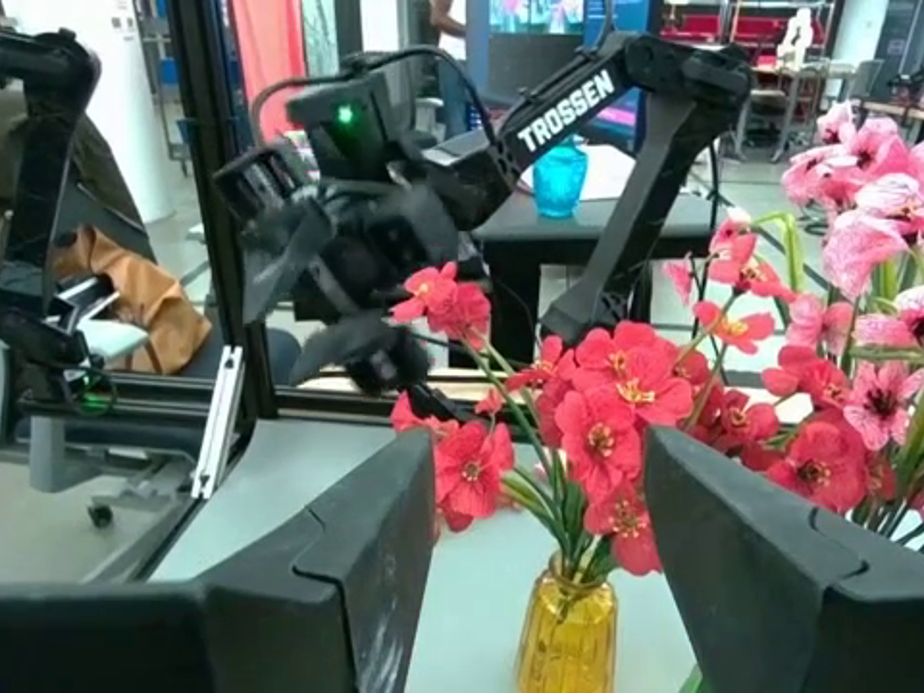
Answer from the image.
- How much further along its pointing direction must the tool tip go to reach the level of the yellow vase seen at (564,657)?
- around 0.200 meters
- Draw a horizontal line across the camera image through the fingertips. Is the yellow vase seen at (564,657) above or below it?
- below
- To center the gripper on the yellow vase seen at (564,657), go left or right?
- right
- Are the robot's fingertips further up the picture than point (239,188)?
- no
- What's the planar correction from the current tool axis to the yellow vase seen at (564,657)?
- right 0.041 meters, down 0.262 meters
